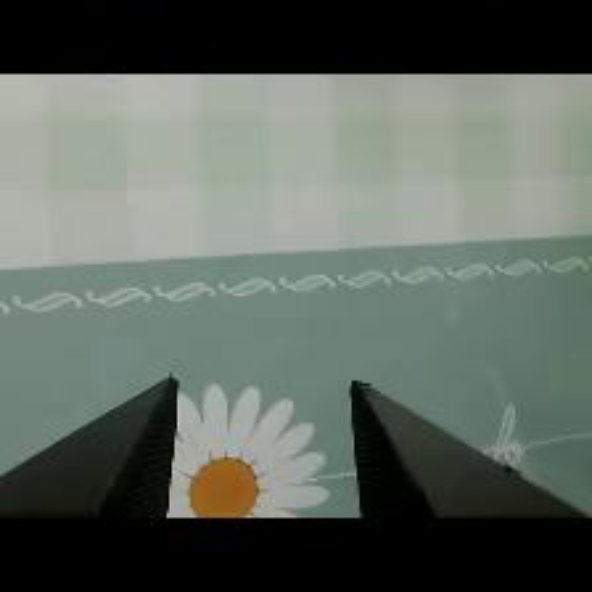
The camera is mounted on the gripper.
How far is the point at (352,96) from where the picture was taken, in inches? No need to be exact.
14 inches.
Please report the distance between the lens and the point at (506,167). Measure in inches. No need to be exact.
15 inches.
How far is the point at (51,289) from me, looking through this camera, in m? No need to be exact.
0.32 meters.
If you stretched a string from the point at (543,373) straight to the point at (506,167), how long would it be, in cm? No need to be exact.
13 centimeters.
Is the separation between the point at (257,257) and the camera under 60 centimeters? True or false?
True.
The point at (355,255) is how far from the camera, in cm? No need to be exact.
37 centimeters.
